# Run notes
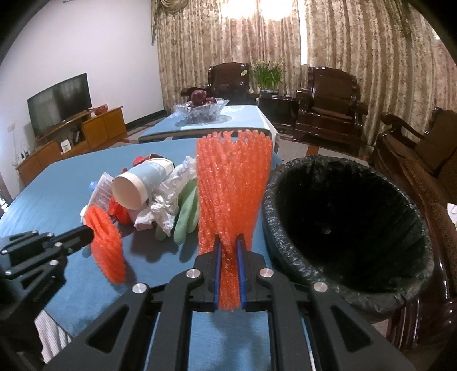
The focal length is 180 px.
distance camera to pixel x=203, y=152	14.1 cm
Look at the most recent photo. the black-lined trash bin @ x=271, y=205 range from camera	24.1 cm
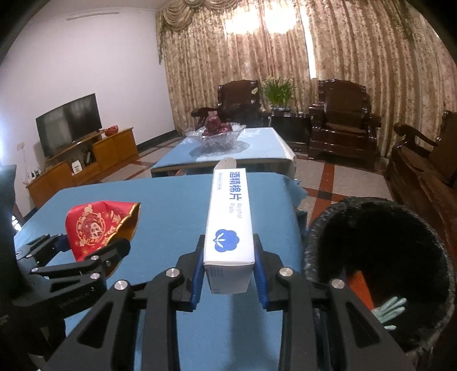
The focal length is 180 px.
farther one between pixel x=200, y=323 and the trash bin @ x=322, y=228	The trash bin @ x=322, y=228
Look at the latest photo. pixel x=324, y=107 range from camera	192.4 cm
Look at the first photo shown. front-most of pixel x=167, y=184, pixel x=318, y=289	Pixel x=318, y=289
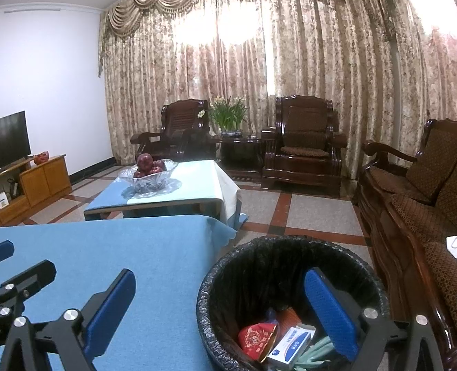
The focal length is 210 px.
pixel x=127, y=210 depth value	74.8 cm
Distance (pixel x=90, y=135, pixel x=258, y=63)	309.9 cm
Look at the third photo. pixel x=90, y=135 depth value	323.8 cm
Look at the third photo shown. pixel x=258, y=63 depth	246.7 cm
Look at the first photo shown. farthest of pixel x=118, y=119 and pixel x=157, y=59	Pixel x=157, y=59
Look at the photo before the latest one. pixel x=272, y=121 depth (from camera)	209.8 cm
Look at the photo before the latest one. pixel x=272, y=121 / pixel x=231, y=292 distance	229.1 cm
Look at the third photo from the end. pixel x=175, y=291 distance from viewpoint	6.4 cm
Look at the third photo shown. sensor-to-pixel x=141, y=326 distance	27.2 cm
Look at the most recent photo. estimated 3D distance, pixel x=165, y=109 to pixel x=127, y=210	259.2 cm
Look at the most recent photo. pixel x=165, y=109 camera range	294.6 cm
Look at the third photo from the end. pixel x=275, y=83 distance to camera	186.4 cm
